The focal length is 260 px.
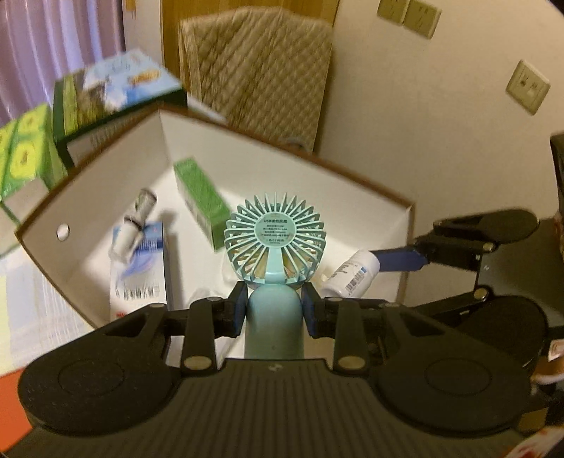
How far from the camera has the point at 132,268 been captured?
0.802 feet

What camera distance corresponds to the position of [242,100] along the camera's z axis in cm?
57.6

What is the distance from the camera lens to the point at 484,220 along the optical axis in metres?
0.133

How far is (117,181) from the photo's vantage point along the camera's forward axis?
29.2 cm

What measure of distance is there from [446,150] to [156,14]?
0.754 metres

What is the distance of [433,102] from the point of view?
51.5 cm

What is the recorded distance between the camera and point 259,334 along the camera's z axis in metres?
0.113

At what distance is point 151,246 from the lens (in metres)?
0.264

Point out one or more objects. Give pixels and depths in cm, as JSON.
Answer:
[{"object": "open box", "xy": [353, 176], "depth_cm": 26.3}, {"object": "small tube", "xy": [136, 226], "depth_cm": 25.8}, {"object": "white-and-blue packet", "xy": [139, 268], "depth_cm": 24.7}, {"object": "green carton", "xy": [203, 197], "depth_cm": 29.2}, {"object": "fan", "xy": [275, 243], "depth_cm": 13.8}]

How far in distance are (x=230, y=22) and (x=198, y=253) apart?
1.551 ft

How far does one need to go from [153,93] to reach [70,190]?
171 mm

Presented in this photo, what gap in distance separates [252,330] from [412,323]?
7.2 centimetres

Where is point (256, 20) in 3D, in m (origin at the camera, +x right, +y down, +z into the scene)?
(-0.042, -0.452, 0.452)

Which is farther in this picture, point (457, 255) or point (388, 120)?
point (388, 120)

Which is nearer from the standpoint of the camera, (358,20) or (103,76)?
(103,76)

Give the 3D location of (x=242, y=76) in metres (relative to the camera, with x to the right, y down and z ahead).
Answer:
(-0.075, -0.336, 0.529)

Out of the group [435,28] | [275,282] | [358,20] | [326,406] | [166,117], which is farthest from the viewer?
[358,20]

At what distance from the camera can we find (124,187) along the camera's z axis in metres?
0.310
